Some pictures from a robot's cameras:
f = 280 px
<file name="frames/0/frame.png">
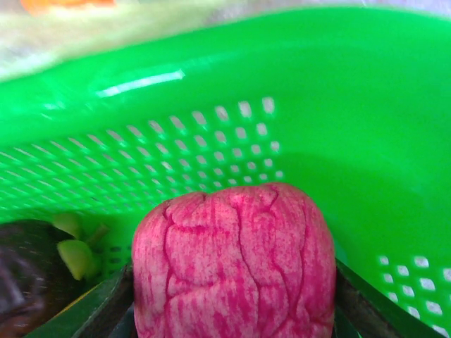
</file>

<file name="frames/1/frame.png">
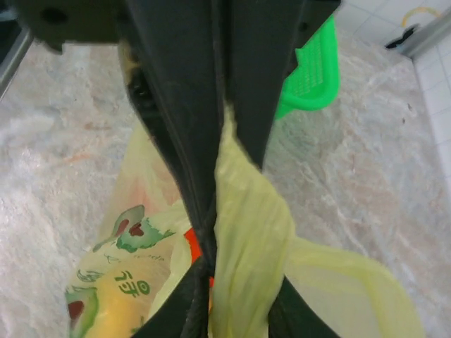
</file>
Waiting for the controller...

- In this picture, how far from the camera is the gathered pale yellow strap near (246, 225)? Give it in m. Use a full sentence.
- The camera sees the gathered pale yellow strap near (246, 225) at a depth of 0.070 meters.
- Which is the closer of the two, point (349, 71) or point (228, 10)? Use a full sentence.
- From the camera's viewpoint, the closer of point (349, 71) and point (228, 10) is point (228, 10).
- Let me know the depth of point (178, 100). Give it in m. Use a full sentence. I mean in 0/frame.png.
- Looking through the camera, point (178, 100) is about 0.081 meters away.
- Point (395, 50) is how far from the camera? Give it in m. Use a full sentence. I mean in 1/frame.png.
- Relative to the camera, point (395, 50) sits at a depth of 0.696 meters.
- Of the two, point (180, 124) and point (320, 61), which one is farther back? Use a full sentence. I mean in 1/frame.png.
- Measured from the camera, the farther of point (180, 124) and point (320, 61) is point (320, 61).
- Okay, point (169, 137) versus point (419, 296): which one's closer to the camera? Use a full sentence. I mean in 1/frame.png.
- In the depth comparison of point (169, 137) and point (419, 296), the closer one is point (169, 137).
